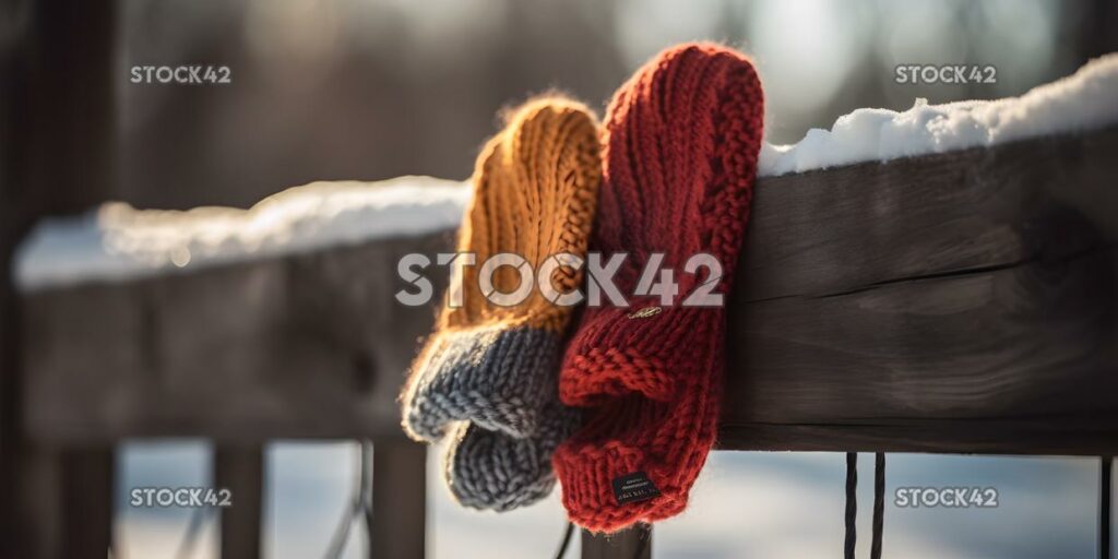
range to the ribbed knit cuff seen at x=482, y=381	77.6 centimeters.
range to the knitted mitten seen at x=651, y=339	75.2 centimeters.
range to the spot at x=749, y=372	76.8 centimeters.
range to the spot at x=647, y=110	80.3 centimeters.
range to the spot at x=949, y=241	70.3 centimeters.
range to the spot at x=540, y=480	80.0 centimeters.
